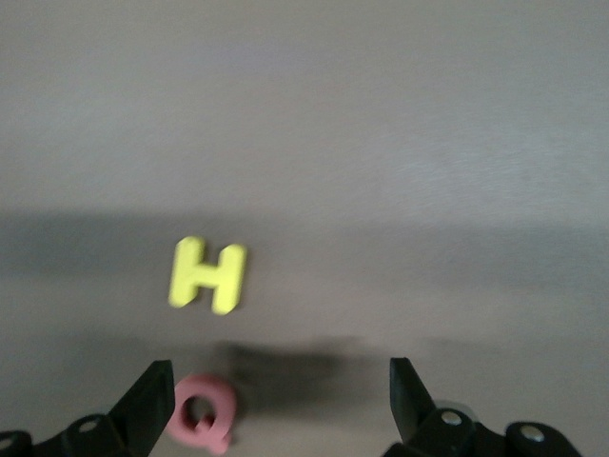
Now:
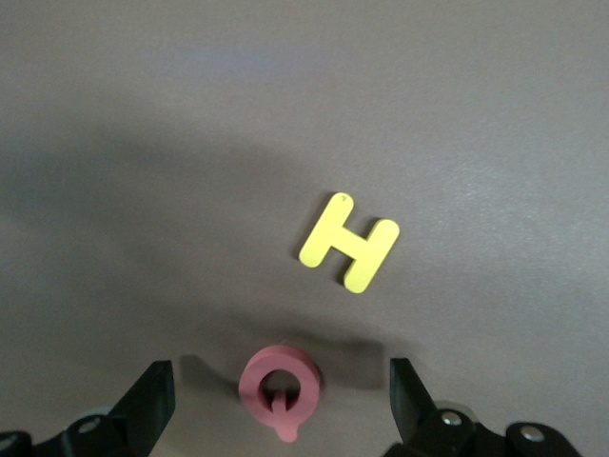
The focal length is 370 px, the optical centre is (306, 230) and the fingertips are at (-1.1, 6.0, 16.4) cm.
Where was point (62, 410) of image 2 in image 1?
out of view
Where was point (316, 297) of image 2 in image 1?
[201, 328]
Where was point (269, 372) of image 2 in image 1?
[188, 399]
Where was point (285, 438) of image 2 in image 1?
[216, 452]
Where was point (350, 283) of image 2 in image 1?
[219, 308]
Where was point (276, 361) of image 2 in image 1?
[192, 388]
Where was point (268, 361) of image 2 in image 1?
[186, 389]
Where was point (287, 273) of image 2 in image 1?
[168, 317]
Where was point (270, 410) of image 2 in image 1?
[198, 432]
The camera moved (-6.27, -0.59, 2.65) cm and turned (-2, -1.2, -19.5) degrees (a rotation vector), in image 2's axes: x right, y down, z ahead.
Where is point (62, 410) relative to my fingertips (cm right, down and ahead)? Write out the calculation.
Same point in image 1: out of view, so can't triangulate
Estimated depth ≈ 16.5 cm
Right of the camera ≈ -11.1 cm
Down from the camera ≈ 8.2 cm
Offset = (right, down, depth) - fingertips = (-11.1, 8.2, 16.5) - (-1.1, 6.0, 16.4) = (-10.0, 2.2, 0.1) cm
Would the fingertips close on that exact spot? no
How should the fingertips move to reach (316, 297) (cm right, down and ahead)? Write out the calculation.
Same point in image 1: (201, 328)
Lens distortion: small
Without the rotation = (201, 328) rotated by (2, 1.2, 19.5) degrees = (186, 275)
Disparity in x = 186 - 316 = -130 px
Pixels from centre = 186 - 306 = -120 px
Depth = (focal length * move right - pixels from centre * move ahead) / disparity = (370 * (-6.27) - (-120) * 2.65) / (-130) = (-2319.9 - (-318)) / (-130) = -2001.9 / (-130) = 15.4 cm
Right of the camera = (x - centre x) * depth / focal length = (316 - 306) * 15.4 / 370 = 0.4 cm
Down from the camera = (y - centre y) * depth / focal length = (297 - 230) * 15.4 / 370 = 2.8 cm
Offset = (right, down, depth) - fingertips = (0.4, 2.8, 15.4) - (-1.1, 6.0, 16.4) = (1.5, -3.2, -1.0) cm
Would the fingertips close on that exact spot? no
